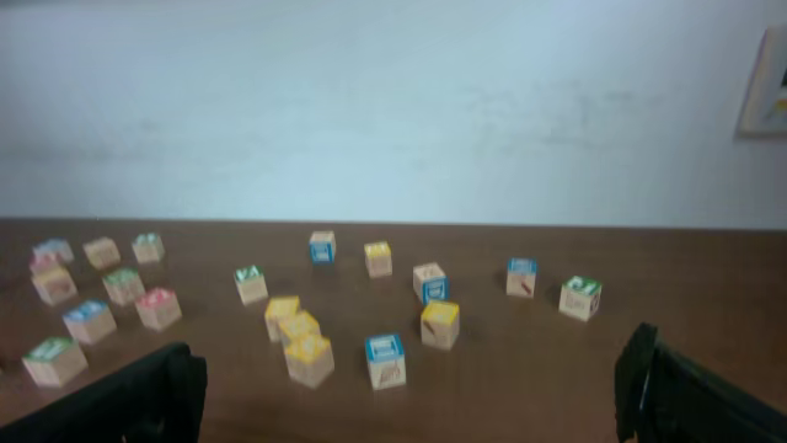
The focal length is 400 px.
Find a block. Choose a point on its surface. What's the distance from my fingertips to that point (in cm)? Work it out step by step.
Where the fingertips would meet: at (389, 366), depth ≈ 9.5 cm
Block: at (55, 361), depth ≈ 36.5 cm
Forward = object depth - fingertip depth = 36.5 - 9.5 = 27.0 cm
Right of the fingertips ≈ -30.9 cm
Down from the fingertips ≈ 9.5 cm
Total distance = √(forward² + right² + down²) = √(27.0² + (-30.9)² + 9.5²) = 42.1 cm
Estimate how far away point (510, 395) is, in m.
0.33
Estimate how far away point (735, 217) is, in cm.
58.4
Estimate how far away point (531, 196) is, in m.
0.62
